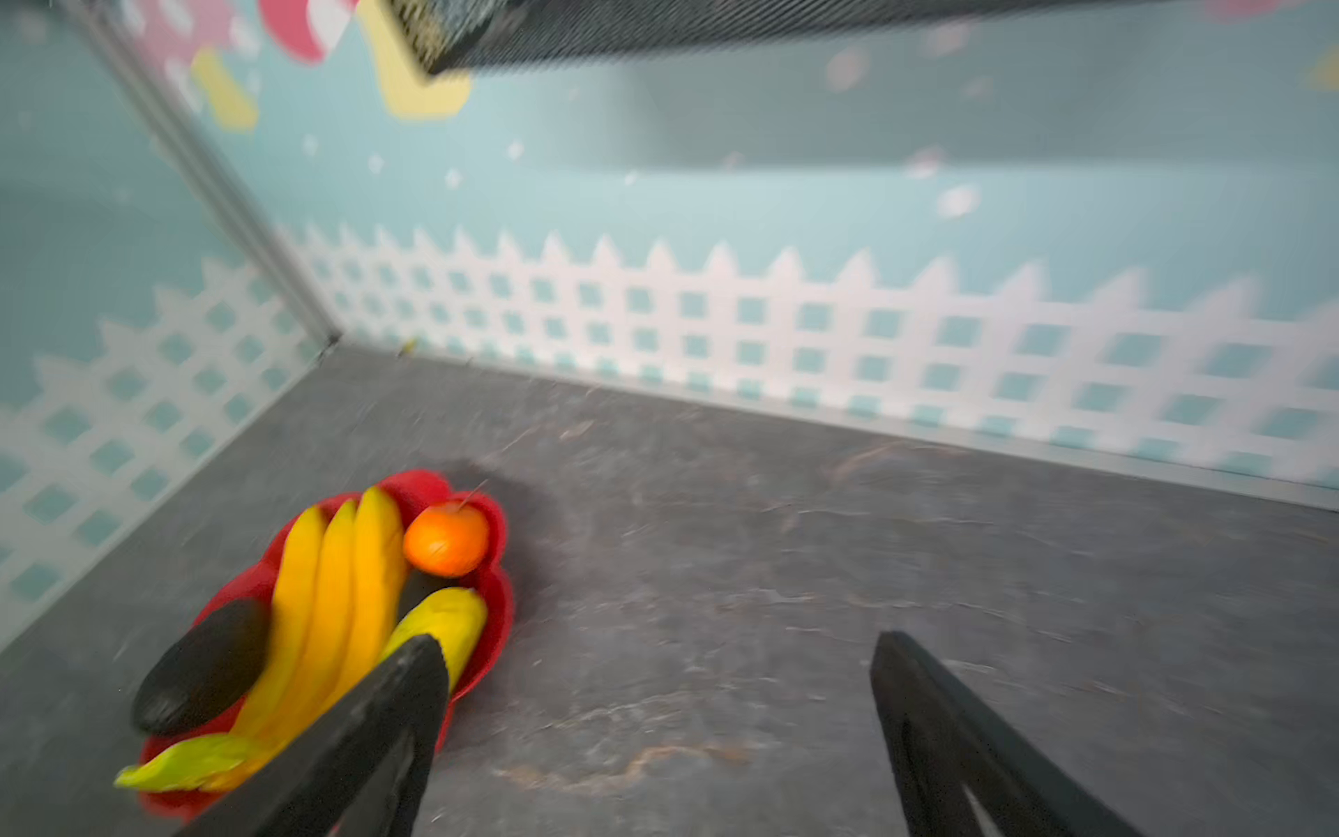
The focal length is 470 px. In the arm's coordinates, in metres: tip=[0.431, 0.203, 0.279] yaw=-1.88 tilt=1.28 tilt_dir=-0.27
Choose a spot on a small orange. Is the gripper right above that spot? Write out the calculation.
Small orange: at (448, 530)
Going straight down, the gripper lands: below the image
Offset right in the image ≈ -0.184 m
Offset up in the image ≈ 0.167 m
Image right, in the arm's axes = (cos(yaw), sin(yaw)) = (cos(-1.88), sin(-1.88)) = (-0.304, -0.953)
Image up, in the arm's axes = (-sin(yaw), cos(yaw)) = (0.953, -0.304)
Move = offset right × image right + offset up × image up = -0.184 × (-0.304, -0.953) + 0.167 × (0.953, -0.304) = (0.215, 0.125) m
Goal = tip + move = (0.431, 0.203) + (0.215, 0.125) = (0.646, 0.328) m
Distance to move = √(0.215² + 0.125²) = 0.249 m
Lined up (within 0.02 m)? 0.249 ≥ 0.02, so no
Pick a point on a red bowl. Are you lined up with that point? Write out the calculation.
Red bowl: at (420, 489)
Going straight down, the gripper lands: below the image
Offset right in the image ≈ -0.242 m
Offset up in the image ≈ 0.226 m
Image right, in the arm's axes = (cos(yaw), sin(yaw)) = (cos(-1.88), sin(-1.88)) = (-0.304, -0.953)
Image up, in the arm's axes = (-sin(yaw), cos(yaw)) = (0.953, -0.304)
Move = offset right × image right + offset up × image up = -0.242 × (-0.304, -0.953) + 0.226 × (0.953, -0.304) = (0.289, 0.162) m
Goal = tip + move = (0.431, 0.203) + (0.289, 0.162) = (0.720, 0.365) m
Distance to move = √(0.289² + 0.162²) = 0.331 m
Lined up (within 0.02 m)? 0.331 ≥ 0.02, so no
